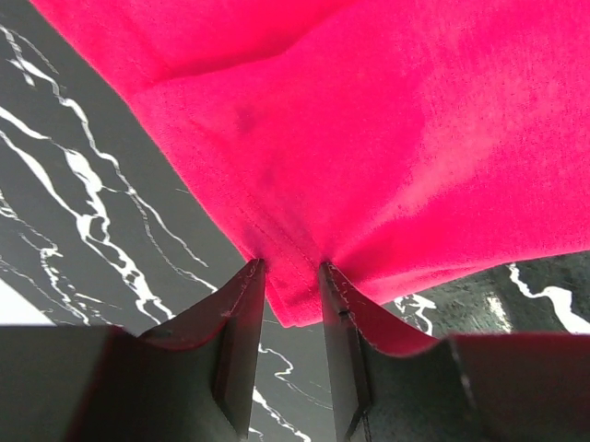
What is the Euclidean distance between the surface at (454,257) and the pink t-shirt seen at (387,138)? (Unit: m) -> 0.048 m.
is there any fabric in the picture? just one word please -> yes
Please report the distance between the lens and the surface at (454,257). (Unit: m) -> 0.124 m.
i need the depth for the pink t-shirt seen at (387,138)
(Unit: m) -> 0.113 m.
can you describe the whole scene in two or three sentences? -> a bright pinkish-red cloth is spread over a dark surface with white, marble-like veins. two dark gripper fingers come in from the bottom of the view, with their tips by a corner of the cloth. a small white area shows at the left edge.
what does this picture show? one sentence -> a bright pink piece of fabric lies on a black surface with white marble-like veins, with two dark gripper fingers at its corner.
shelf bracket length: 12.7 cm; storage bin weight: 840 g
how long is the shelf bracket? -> 12.7 cm
